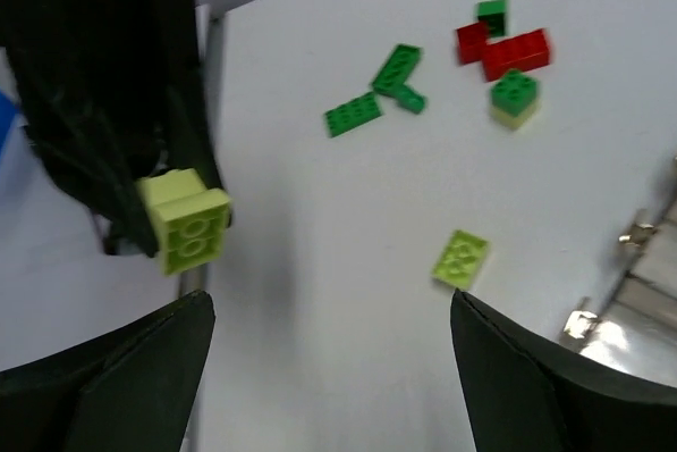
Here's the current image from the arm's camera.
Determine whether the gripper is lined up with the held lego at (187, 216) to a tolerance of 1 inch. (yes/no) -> No.
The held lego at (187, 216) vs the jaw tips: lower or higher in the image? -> Higher.
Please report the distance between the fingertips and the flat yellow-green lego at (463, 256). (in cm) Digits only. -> 24.7
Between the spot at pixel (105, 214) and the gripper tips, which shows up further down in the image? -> The gripper tips.
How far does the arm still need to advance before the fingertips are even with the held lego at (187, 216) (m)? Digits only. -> 0.055
